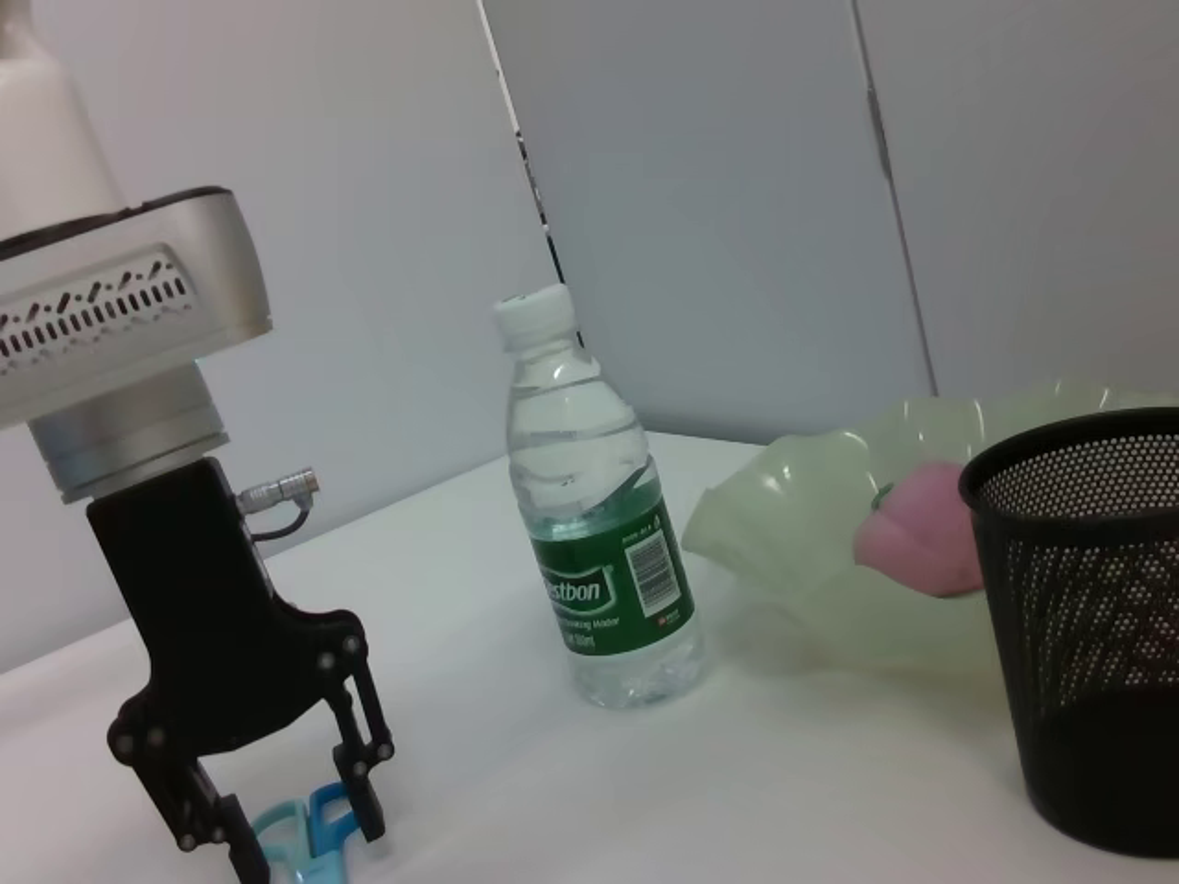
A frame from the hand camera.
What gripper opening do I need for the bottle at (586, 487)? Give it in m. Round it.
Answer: 0.06 m
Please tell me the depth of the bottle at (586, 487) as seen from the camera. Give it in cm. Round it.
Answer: 45 cm
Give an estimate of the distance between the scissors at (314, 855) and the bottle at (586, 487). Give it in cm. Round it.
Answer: 17 cm
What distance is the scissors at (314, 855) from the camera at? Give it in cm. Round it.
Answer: 43 cm
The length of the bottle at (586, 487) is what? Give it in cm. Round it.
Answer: 18 cm
